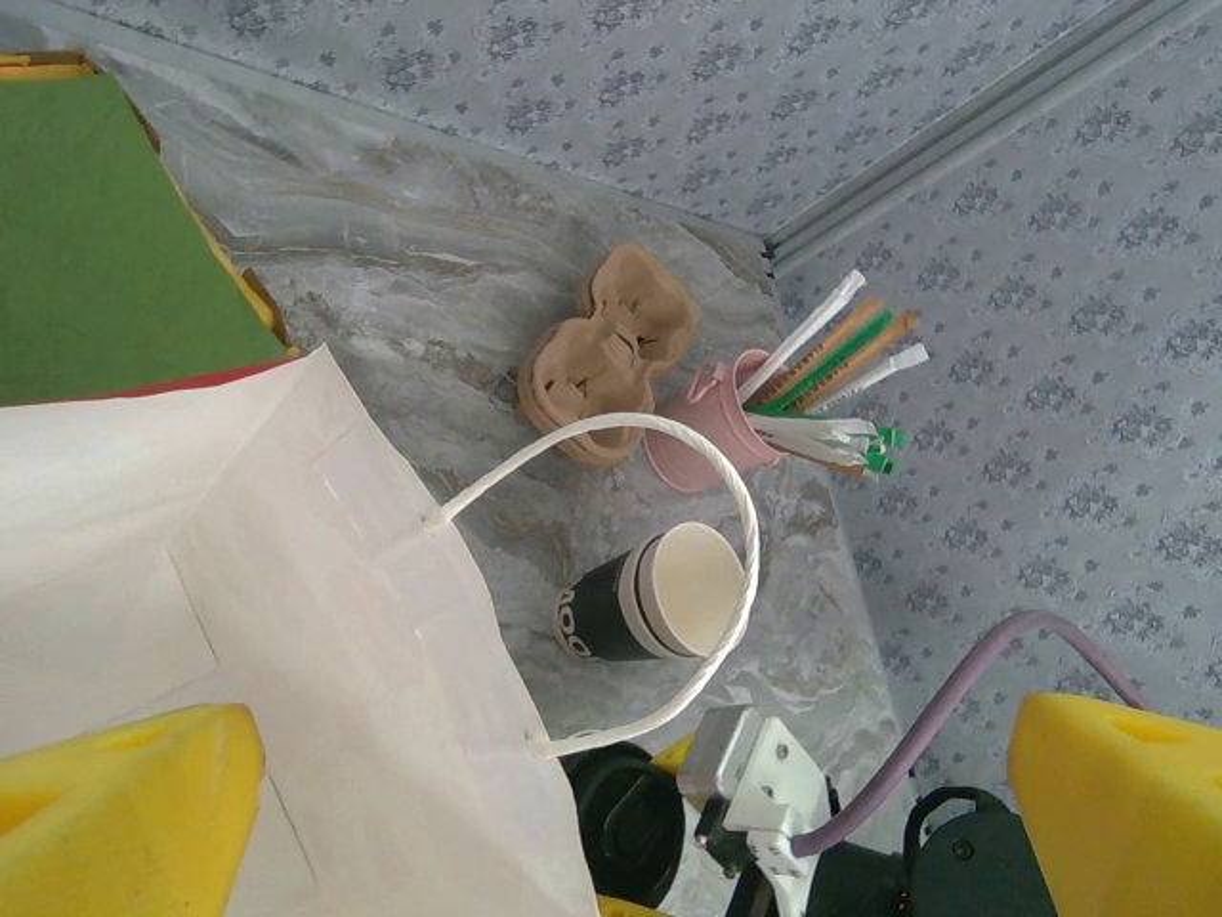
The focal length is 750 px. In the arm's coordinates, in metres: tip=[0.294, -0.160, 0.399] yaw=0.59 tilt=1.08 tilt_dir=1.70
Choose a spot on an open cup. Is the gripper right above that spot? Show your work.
Open cup: at (652, 595)
Spot straight below the gripper: (122, 808)
Error right in the image ≈ 0.232 m
Error up in the image ≈ 0.123 m
Image right, in the arm's axes = (cos(yaw), sin(yaw)) = (cos(0.59), sin(0.59)) = (0.831, 0.556)
Image up, in the arm's axes = (-sin(yaw), cos(yaw)) = (-0.556, 0.831)
Move = error right × image right + error up × image up = 0.232 × (0.831, 0.556) + 0.123 × (-0.556, 0.831) = (0.124, 0.231) m
Goal = tip + move = (0.294, -0.160) + (0.124, 0.231) = (0.418, 0.071) m
Length of the move = √(0.124² + 0.231²) = 0.262 m
Lined up (within 0.02 m)? 0.262 ≥ 0.02, so no
